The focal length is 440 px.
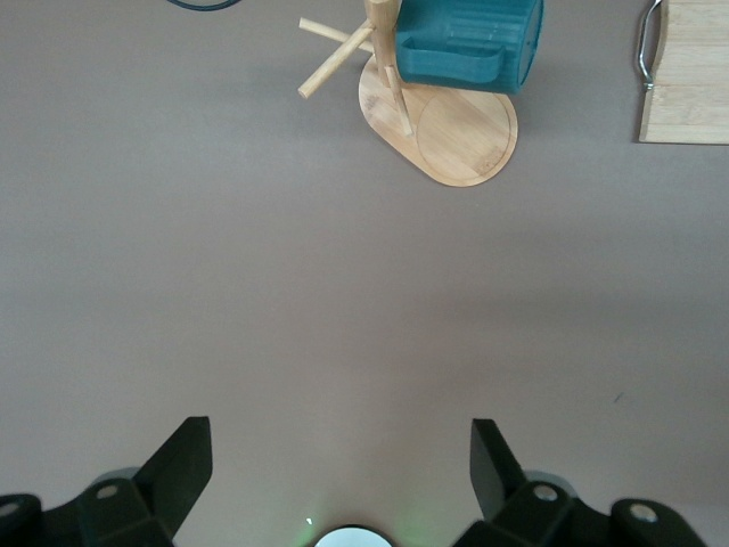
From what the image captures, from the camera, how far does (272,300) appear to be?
25.41 inches

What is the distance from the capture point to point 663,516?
0.309 ft

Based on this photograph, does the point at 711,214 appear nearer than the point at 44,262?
Yes

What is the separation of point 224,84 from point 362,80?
0.185 metres

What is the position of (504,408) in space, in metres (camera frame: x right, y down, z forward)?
(0.204, 0.195, 0.660)

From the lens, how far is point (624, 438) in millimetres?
658

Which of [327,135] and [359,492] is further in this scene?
[359,492]

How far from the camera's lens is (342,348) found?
65.5 centimetres

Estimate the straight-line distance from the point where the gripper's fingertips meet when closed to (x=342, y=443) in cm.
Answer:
56.4

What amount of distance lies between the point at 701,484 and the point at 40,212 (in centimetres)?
106.6

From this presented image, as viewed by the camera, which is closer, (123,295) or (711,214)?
(711,214)

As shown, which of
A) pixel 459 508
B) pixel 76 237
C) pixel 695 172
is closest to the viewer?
pixel 695 172

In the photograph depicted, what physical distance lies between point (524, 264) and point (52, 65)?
697 mm

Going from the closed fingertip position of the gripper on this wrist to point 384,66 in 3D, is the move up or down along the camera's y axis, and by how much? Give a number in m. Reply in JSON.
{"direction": "up", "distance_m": 0.282}

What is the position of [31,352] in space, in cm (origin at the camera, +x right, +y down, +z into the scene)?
(-53.1, 11.7, 69.0)

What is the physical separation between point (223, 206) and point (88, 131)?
213 mm

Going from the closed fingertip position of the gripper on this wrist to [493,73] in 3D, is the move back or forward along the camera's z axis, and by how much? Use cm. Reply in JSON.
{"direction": "forward", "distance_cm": 14.9}

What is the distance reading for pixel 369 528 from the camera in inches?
28.47

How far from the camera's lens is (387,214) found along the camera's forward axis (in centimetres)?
60.8

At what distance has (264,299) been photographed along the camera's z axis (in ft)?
2.119

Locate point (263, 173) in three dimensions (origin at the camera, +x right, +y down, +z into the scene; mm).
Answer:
(-144, -144, 606)

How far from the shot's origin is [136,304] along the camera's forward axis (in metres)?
0.661

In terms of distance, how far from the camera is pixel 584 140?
0.571 meters

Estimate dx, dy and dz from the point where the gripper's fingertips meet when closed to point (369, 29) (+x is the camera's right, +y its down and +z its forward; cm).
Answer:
(1.1, -25.5, 17.4)

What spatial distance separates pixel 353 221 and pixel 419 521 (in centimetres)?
49.6

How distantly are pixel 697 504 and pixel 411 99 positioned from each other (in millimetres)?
739

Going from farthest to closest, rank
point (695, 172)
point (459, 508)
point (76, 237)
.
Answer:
1. point (459, 508)
2. point (76, 237)
3. point (695, 172)
